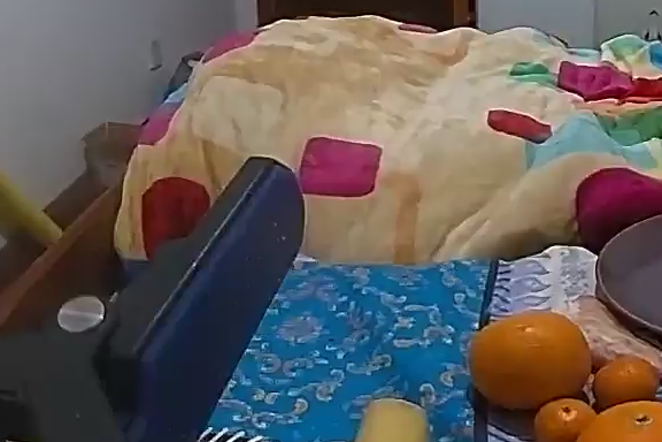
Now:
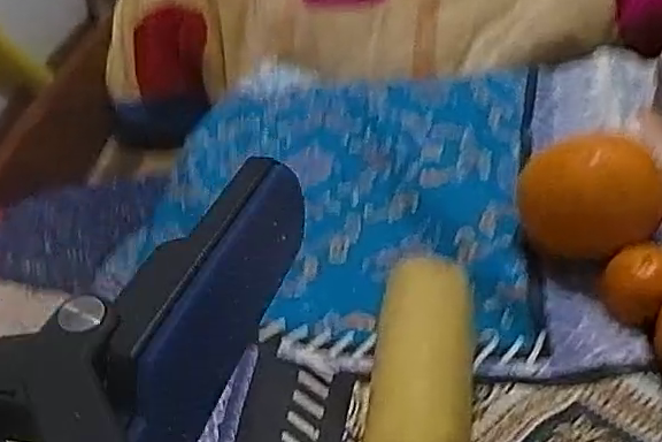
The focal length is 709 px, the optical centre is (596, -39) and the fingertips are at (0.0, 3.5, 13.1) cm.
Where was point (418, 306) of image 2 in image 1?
[386, 432]
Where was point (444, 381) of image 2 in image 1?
out of view
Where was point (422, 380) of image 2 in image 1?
out of view
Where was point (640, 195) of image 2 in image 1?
[566, 358]
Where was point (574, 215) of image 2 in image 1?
[510, 372]
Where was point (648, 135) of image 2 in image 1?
[584, 314]
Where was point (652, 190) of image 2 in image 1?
[577, 355]
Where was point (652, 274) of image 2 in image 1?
[571, 419]
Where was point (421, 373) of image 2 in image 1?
out of view
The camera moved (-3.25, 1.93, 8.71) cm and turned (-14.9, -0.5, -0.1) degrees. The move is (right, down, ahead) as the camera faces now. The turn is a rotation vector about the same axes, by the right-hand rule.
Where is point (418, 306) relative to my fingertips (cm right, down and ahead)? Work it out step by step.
Same point in image 1: (386, 432)
Lens distortion: too large to triangulate
Depth ≈ 23.6 cm
Right of the camera ≈ -6.6 cm
Down from the camera ≈ 12.9 cm
From the fingertips = (right, down, depth) - fingertips = (-6.6, 12.9, 23.6) - (0.0, 3.5, 13.1) = (-6.6, 9.4, 10.5) cm
Between the fingers? no
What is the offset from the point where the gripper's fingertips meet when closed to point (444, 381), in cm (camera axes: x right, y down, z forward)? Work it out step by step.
Same point in image 1: out of view, so can't triangulate
Depth ≈ 20.8 cm
Right of the camera ≈ -5.2 cm
Down from the camera ≈ 14.4 cm
From the fingertips = (right, down, depth) - fingertips = (-5.2, 14.4, 20.8) - (0.0, 3.5, 13.1) = (-5.2, 10.9, 7.7) cm
Between the fingers? no
